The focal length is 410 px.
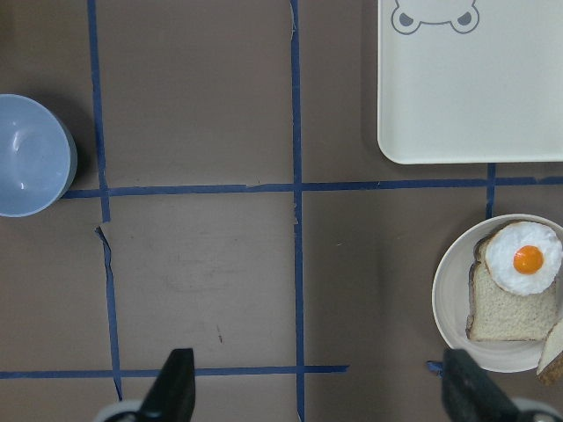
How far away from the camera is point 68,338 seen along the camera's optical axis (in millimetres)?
526

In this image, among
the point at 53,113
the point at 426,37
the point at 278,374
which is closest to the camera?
the point at 53,113

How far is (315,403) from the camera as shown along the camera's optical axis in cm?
53.5

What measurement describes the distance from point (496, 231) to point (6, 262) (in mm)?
615

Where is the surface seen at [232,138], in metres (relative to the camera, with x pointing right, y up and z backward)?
(-0.063, 0.091, -0.499)

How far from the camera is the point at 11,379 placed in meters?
0.532

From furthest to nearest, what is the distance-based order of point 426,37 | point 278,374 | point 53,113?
point 278,374
point 426,37
point 53,113

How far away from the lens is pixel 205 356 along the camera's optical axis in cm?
52.8

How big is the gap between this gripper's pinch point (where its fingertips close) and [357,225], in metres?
0.362

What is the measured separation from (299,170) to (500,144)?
0.811 feet

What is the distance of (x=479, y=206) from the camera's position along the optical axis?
0.509 m

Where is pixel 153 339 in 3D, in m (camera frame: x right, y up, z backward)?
(-0.168, -0.164, -0.526)

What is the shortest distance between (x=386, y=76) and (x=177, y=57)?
0.252 metres

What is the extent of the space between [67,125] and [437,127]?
451 mm

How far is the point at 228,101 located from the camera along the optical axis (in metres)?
0.495

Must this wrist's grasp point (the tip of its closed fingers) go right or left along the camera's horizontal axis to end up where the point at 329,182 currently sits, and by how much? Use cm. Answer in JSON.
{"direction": "right", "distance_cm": 4.4}

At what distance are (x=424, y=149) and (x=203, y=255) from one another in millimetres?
303

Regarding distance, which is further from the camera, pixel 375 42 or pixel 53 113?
pixel 375 42

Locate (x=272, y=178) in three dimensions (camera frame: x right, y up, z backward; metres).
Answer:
(-0.014, 0.042, -0.505)

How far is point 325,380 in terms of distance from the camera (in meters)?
0.532

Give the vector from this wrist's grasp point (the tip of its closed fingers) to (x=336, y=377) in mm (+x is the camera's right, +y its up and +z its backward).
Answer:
(56, -158, -371)

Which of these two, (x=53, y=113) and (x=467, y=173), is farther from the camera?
(x=467, y=173)

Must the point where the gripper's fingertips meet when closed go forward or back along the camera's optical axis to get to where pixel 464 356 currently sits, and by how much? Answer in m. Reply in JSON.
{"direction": "back", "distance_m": 0.024}

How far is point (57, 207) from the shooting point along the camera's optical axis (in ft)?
1.668

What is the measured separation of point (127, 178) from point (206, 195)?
0.327 ft

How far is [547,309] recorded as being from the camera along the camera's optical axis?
1.648ft

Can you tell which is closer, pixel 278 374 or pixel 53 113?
pixel 53 113
